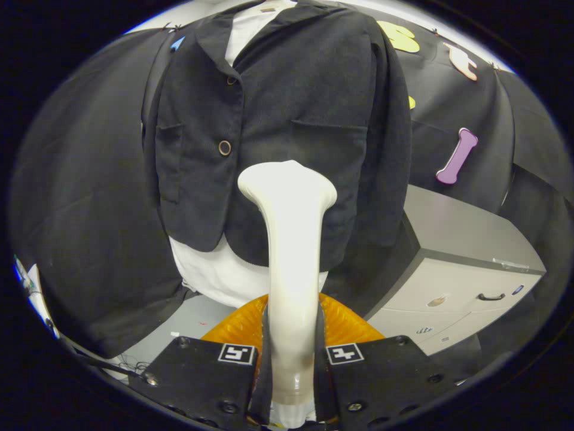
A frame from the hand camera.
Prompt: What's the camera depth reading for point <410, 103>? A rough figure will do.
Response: Roughly 17 in

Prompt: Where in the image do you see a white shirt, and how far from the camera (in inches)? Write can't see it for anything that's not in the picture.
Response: <207, 272>, 12 in

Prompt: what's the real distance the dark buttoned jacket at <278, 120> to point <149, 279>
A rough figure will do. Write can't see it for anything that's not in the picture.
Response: Roughly 46 in

